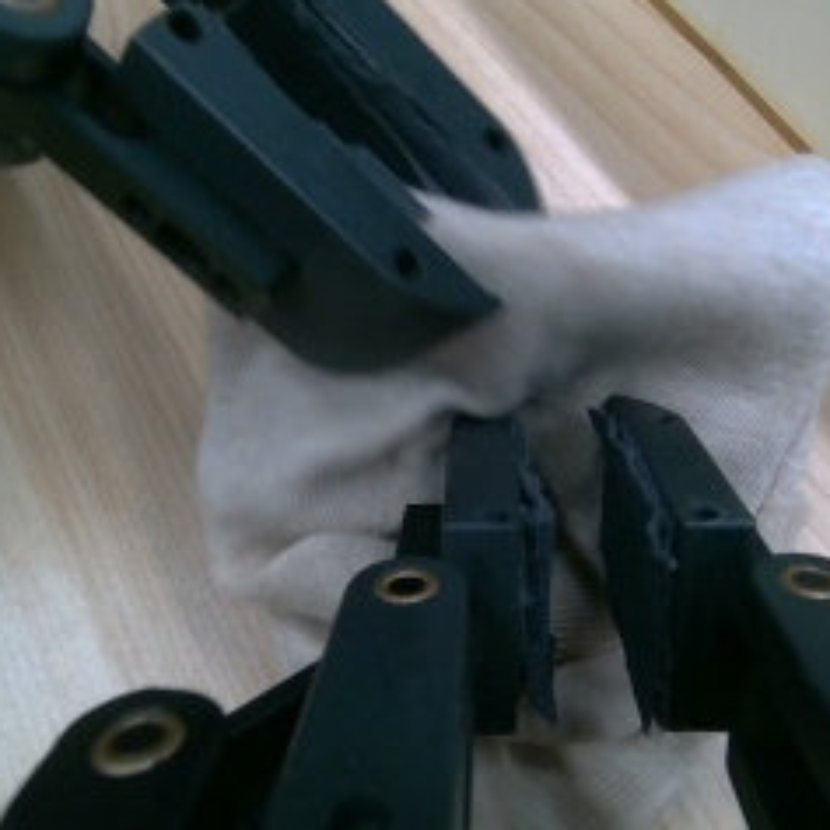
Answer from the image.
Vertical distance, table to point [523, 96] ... 0 mm
